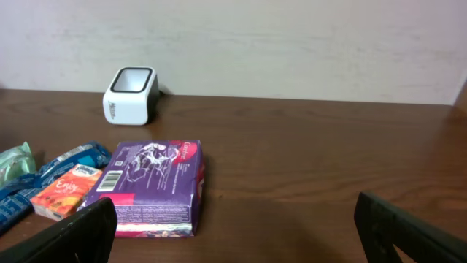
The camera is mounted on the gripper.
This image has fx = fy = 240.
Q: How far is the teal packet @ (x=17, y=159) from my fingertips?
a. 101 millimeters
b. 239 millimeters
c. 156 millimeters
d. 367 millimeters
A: d. 367 millimeters
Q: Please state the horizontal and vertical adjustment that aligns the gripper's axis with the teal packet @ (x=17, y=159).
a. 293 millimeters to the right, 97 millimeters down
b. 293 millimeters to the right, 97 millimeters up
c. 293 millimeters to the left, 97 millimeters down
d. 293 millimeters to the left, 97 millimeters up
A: c. 293 millimeters to the left, 97 millimeters down
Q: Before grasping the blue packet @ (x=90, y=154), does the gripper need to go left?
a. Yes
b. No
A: a. Yes
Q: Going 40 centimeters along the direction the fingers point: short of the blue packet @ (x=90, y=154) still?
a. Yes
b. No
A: b. No
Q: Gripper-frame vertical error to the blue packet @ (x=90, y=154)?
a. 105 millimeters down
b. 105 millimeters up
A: a. 105 millimeters down
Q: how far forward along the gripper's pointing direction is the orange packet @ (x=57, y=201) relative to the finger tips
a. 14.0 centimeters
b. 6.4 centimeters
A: a. 14.0 centimeters
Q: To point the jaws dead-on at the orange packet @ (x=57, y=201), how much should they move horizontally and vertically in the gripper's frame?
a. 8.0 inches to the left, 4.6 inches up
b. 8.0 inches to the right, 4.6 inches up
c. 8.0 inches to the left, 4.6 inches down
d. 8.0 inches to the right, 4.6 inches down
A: c. 8.0 inches to the left, 4.6 inches down
